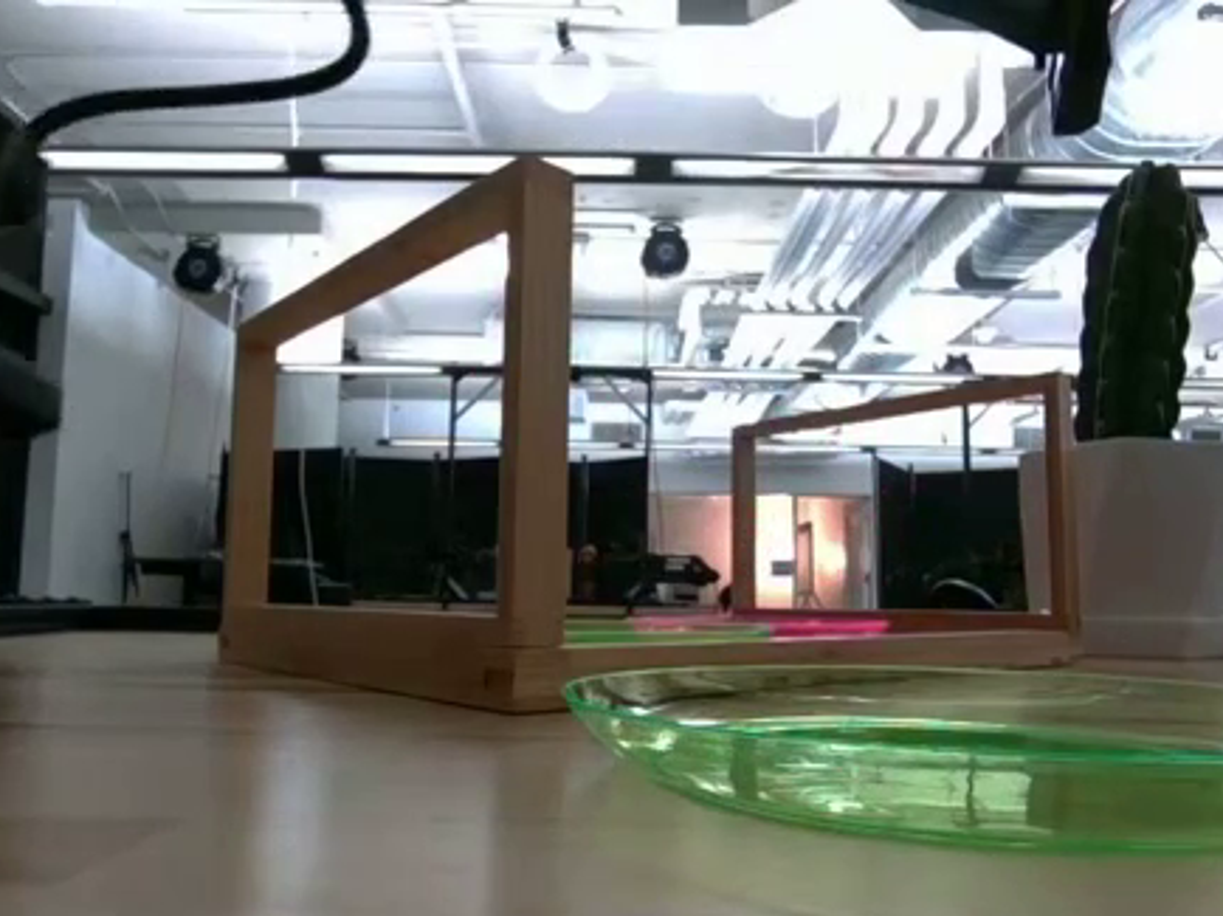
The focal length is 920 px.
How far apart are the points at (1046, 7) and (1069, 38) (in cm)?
3.3
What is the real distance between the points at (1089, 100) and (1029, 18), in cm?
4.8
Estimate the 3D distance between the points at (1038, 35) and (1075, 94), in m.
0.03
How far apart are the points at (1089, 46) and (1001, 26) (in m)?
0.05
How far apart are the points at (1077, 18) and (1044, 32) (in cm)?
3.1
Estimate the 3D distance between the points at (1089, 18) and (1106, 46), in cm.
1.5
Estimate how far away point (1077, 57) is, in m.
0.43
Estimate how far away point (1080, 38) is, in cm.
42.3
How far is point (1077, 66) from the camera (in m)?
0.41
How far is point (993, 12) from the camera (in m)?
0.41
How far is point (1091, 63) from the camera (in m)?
0.41
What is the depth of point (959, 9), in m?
0.42
